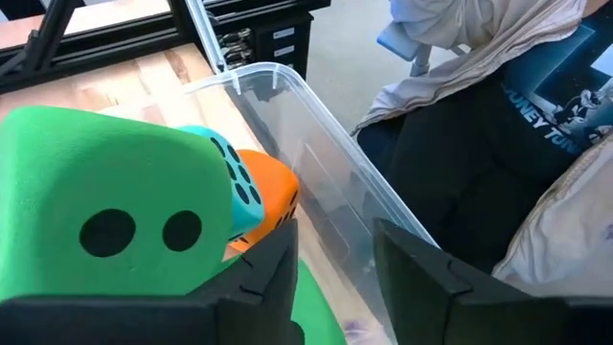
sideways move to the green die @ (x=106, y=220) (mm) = 78 to the left
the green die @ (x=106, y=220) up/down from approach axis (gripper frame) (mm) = 6 up
